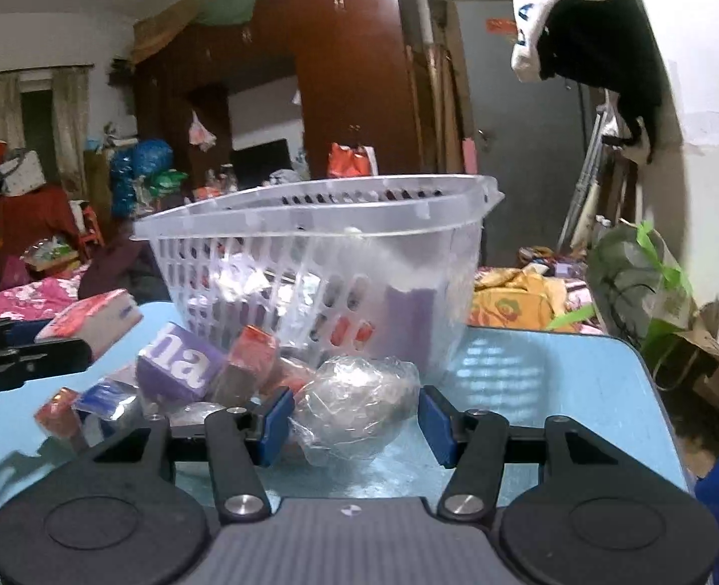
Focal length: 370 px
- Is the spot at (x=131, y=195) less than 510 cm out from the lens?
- yes
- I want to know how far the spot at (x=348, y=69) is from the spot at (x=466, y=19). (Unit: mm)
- 902 mm
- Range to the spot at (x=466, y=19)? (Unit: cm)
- 196.8 cm
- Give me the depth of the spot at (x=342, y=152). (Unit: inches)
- 89.4 in
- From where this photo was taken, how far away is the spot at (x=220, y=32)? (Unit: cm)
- 231.3 cm
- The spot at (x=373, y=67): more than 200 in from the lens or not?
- no
